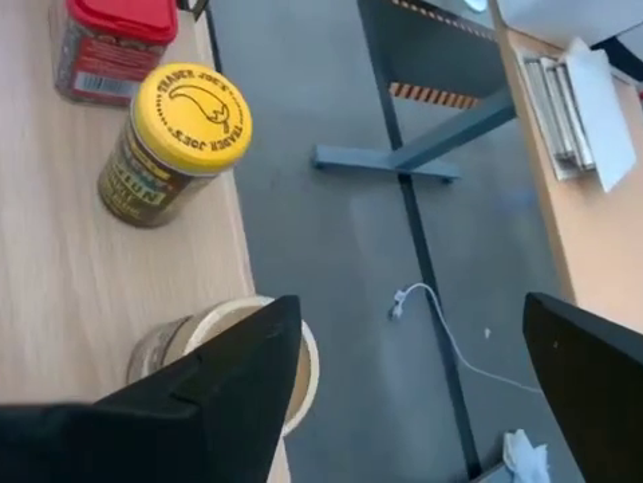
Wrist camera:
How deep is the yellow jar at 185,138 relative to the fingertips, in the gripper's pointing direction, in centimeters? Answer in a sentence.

The along-axis distance from the fingertips to the yellow jar at 185,138 works out to 8.7 cm.

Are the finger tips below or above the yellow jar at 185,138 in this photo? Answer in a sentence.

In the photo, the finger tips are below the yellow jar at 185,138.

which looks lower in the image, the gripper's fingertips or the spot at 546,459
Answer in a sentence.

The spot at 546,459 is lower in the image.

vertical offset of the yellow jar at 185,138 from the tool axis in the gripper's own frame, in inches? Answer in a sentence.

For the arm to point straight at the yellow jar at 185,138, its up/down shift in the gripper's frame is 1.2 in up.

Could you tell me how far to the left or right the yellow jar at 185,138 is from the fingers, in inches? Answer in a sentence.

The lateral shift required before the jaws line up with the yellow jar at 185,138 is 3.4 in to the left.

